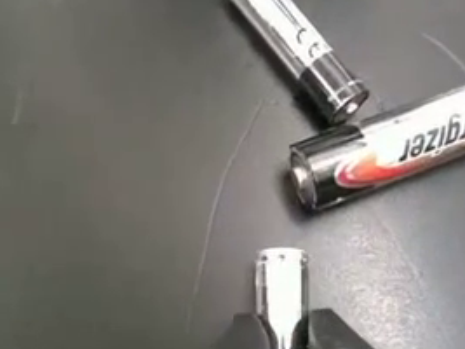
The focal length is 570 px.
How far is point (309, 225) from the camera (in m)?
0.112
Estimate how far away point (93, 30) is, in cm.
12.2
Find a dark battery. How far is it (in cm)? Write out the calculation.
Pixel: (370, 154)
Edges: (401, 108), (423, 169)
Span in pixels = sqrt((423 - 401)**2 + (169 - 108)**2) = 65 px
Physical span ~ 1.2 cm
Distance from the camera = focal length * physical span / span in pixels = 570 * 1.2 / 65 = 10.5 cm
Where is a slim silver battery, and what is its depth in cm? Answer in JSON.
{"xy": [335, 88], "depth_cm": 11.2}
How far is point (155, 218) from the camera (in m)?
0.112
